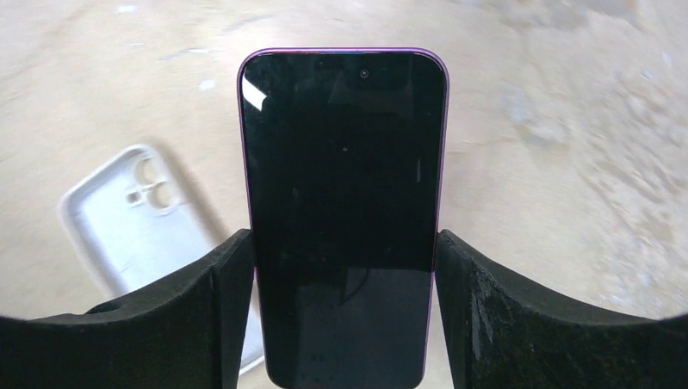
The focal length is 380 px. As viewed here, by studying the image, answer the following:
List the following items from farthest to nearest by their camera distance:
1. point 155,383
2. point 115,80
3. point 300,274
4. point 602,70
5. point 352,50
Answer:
point 115,80
point 602,70
point 300,274
point 352,50
point 155,383

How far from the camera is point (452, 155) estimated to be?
21.4 cm

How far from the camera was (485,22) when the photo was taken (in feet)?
0.689

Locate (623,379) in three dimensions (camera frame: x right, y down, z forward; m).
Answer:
(0.038, 0.025, 0.050)

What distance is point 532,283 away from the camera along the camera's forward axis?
0.089 metres

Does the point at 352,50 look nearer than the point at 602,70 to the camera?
Yes

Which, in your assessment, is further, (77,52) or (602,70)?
(77,52)

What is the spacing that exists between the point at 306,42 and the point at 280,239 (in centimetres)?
13.3

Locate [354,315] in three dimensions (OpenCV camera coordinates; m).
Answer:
(0.004, 0.049, 0.151)

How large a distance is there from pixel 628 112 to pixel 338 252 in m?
0.183

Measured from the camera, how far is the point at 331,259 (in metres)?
0.144

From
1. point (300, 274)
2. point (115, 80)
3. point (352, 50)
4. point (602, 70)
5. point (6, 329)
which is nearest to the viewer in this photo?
point (6, 329)

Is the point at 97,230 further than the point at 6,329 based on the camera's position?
Yes

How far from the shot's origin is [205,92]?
22.9cm

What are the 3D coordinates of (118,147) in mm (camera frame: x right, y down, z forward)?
(-142, -30, 236)

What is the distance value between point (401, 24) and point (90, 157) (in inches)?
8.25

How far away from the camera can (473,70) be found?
0.211 metres

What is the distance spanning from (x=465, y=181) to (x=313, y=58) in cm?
12.7

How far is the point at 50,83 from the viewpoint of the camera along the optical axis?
0.240m

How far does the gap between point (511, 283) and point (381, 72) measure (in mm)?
75

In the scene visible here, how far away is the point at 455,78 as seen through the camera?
0.213 metres

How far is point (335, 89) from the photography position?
0.124 meters

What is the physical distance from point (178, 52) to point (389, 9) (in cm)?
13.0
